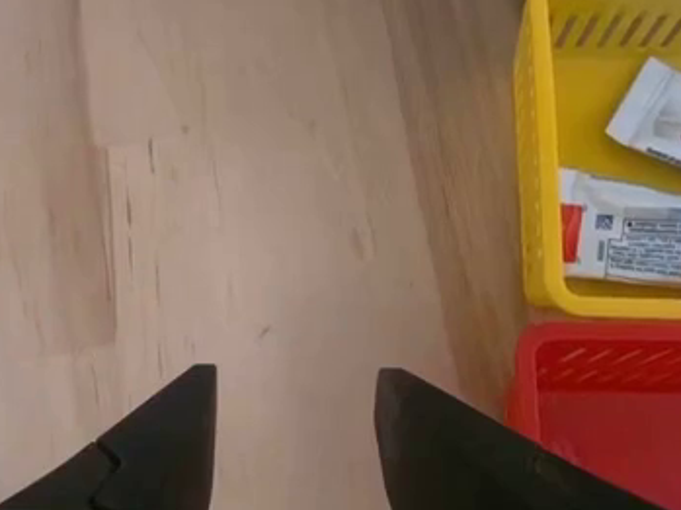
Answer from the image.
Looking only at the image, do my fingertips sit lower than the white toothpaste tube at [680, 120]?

yes

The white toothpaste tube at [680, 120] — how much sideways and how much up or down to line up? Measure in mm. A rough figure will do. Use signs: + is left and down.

-130, -33

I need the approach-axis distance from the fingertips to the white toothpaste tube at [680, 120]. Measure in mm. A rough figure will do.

116

